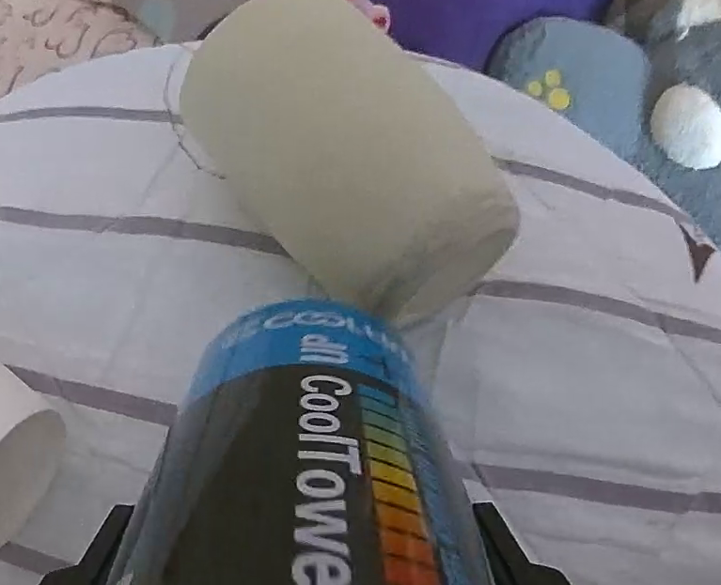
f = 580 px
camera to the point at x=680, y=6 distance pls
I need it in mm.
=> Looks like 549 mm.
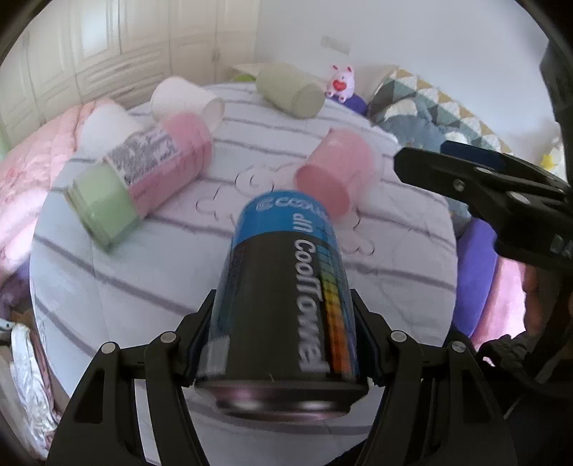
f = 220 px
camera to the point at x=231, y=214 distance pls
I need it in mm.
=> Looks like 182 mm.
